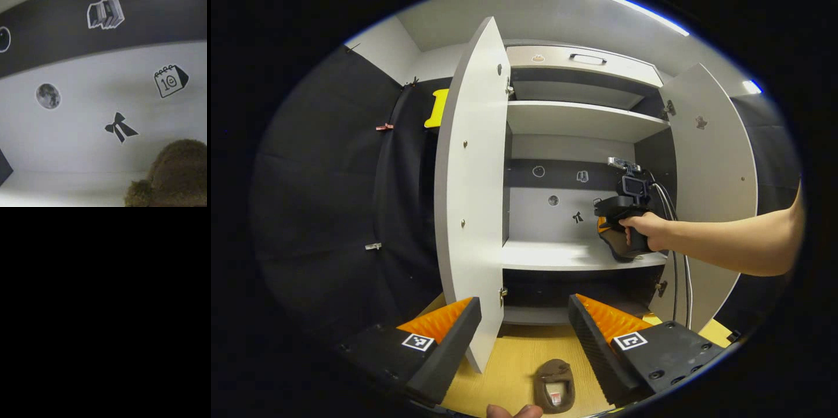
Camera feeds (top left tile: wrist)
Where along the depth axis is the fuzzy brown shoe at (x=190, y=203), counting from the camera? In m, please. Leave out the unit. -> 0.092
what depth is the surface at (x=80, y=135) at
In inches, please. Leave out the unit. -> 11.7
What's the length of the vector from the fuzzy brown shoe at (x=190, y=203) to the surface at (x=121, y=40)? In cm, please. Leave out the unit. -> 21.4
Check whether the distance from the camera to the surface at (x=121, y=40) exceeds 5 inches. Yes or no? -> yes
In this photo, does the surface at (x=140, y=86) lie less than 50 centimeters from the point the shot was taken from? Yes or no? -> yes
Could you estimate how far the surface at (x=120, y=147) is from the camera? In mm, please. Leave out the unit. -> 288
